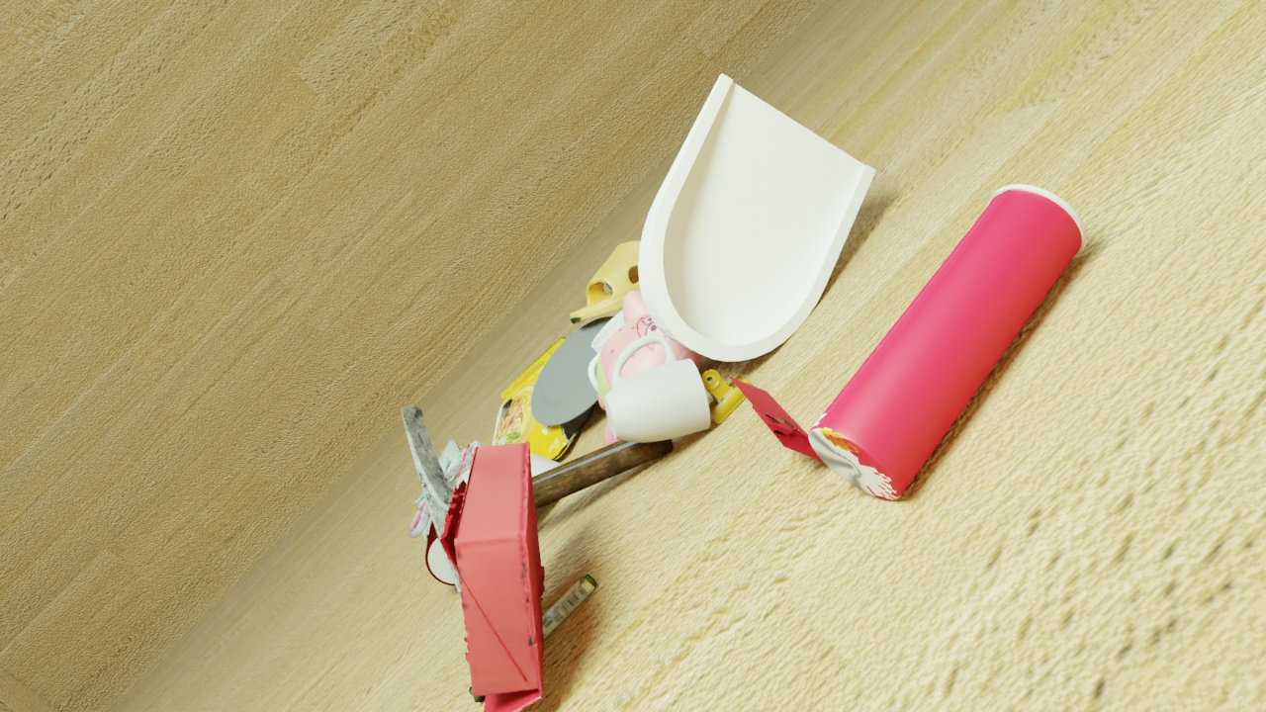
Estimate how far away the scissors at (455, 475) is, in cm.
119.7
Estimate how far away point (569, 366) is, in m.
1.22
